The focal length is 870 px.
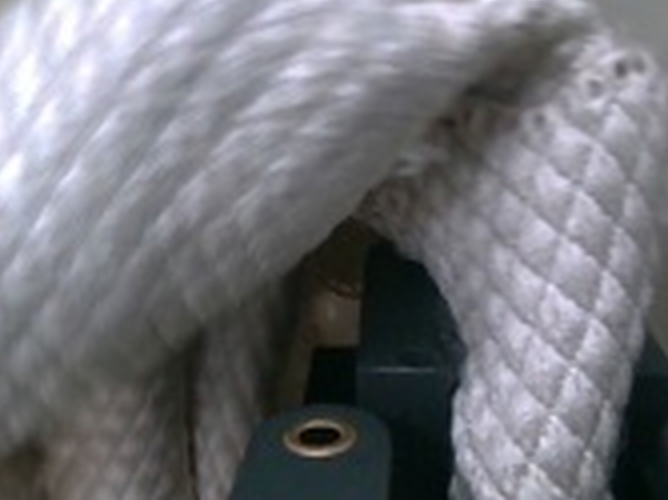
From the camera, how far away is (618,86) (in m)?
0.077

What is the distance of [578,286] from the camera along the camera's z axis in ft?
0.246

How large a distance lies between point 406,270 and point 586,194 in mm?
24

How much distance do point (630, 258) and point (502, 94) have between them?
0.019m

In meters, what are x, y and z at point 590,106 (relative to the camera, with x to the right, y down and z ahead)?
(0.023, -0.013, 0.076)

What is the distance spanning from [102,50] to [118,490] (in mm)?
45

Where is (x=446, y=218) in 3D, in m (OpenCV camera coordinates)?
(0.011, -0.003, 0.083)

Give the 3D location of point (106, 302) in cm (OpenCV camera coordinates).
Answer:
(-2.1, 0.5, 8.2)

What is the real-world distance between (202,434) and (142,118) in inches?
1.44

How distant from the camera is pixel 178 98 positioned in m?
0.080

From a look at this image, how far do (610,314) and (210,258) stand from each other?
0.037 m

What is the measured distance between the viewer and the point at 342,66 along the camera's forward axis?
78mm

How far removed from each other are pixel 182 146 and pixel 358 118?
0.053 ft

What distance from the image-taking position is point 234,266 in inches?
3.30

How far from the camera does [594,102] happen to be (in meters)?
0.076

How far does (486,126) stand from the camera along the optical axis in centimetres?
8.1

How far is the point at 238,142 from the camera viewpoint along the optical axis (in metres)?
0.080

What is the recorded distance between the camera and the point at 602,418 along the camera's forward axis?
75mm
